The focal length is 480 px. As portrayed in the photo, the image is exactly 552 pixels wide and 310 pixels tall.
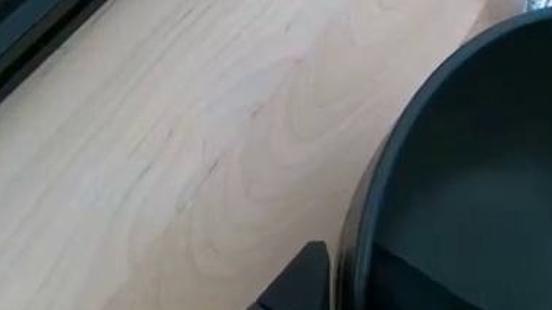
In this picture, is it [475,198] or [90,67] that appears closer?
[475,198]

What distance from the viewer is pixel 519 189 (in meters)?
0.13

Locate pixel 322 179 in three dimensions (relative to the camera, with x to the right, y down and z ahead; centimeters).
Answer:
(1.7, 0.9, 16.7)

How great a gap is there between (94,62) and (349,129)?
0.297ft

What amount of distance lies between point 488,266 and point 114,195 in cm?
11.4

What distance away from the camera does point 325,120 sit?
173mm

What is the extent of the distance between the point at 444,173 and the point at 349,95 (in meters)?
0.06

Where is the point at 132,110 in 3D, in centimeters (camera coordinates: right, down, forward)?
(-4.7, -1.5, 15.9)

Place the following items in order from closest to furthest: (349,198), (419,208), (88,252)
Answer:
(419,208) → (88,252) → (349,198)

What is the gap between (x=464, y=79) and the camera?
0.11 meters

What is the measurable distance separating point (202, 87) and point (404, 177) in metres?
0.08

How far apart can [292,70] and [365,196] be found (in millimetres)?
93

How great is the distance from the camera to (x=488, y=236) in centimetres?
13.0

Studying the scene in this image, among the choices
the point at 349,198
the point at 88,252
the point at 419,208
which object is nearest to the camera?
the point at 419,208

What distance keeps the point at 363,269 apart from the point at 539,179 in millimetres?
79

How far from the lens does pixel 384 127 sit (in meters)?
0.18

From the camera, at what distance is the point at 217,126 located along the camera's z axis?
6.46 inches

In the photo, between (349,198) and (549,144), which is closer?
(549,144)

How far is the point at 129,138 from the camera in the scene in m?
0.16

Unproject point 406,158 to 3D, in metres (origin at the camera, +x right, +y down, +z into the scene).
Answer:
(0.033, 0.001, 0.117)

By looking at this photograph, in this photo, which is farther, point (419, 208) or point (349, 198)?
point (349, 198)

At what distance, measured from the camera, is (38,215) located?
0.15 metres

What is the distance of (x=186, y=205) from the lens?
0.16 metres
